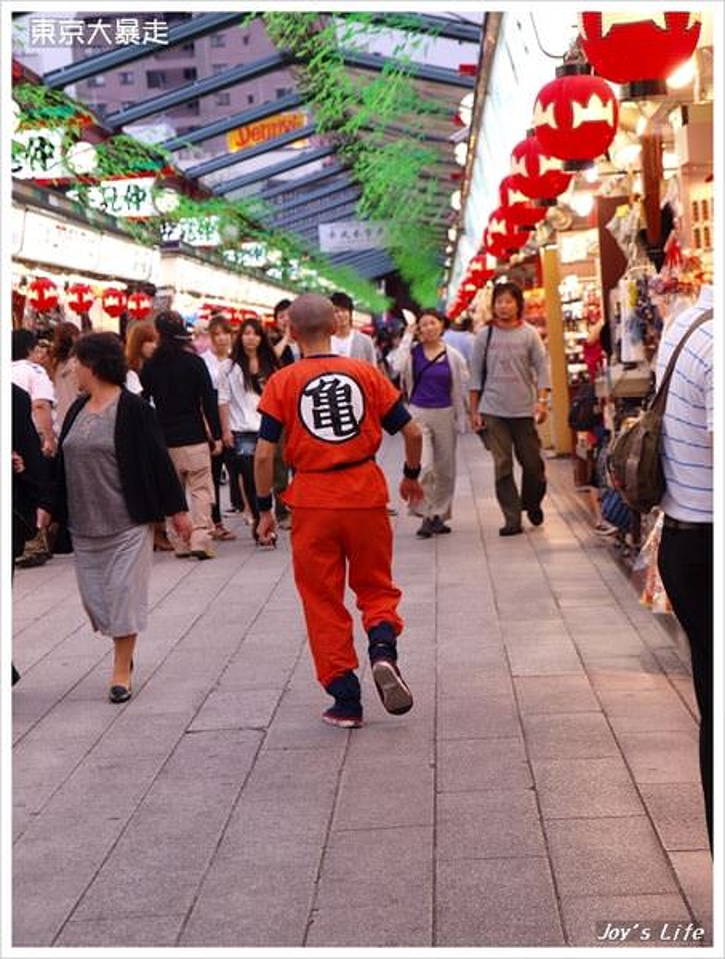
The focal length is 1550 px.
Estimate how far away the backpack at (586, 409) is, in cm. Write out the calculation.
Opposite edges: (584, 380), (584, 432)
True span: about 38.0 cm
Span in the image = 432 - 380 = 52 px
Depth = focal length * true span / span in the image = 1550 * 38.0 / 52 = 1132.7 cm
